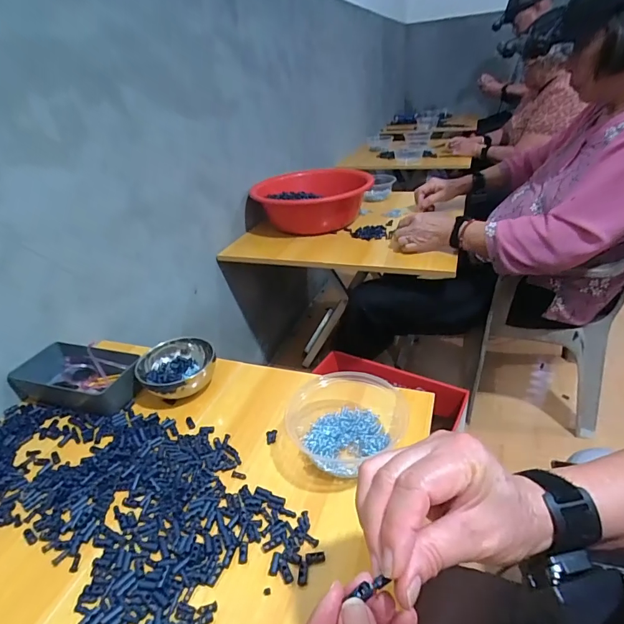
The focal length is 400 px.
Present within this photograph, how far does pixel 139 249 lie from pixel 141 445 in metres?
0.45

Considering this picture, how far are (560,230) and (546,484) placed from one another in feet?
2.00

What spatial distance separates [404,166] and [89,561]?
5.574ft

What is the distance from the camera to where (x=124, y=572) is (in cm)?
37.6

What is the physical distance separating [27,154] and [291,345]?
105.3 centimetres

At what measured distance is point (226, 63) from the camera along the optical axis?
1.05m

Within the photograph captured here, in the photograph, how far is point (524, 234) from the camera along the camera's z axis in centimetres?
75.2

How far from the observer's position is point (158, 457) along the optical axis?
48.4cm

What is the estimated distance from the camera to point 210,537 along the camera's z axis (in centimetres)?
39.7

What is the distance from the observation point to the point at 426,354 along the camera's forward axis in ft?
4.71

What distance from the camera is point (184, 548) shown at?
0.39m

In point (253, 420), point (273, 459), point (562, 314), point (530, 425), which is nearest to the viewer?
point (273, 459)

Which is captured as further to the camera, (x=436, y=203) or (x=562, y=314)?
(x=436, y=203)

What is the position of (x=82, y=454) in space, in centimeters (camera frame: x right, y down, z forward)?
(-29.3, 18.2, 50.6)

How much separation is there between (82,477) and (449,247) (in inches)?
31.47

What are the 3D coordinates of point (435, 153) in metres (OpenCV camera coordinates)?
(0.553, -0.709, 1.772)

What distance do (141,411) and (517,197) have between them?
0.90 m

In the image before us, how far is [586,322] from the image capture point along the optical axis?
908 mm

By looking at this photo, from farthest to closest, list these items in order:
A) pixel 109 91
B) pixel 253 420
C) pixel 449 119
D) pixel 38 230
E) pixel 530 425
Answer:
pixel 449 119 > pixel 530 425 > pixel 109 91 > pixel 38 230 > pixel 253 420

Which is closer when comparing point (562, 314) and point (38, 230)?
point (38, 230)

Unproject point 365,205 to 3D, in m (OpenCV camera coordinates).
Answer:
(0.167, -0.334, 1.241)

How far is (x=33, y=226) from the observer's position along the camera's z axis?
0.60 meters

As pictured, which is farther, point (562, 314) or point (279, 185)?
point (279, 185)
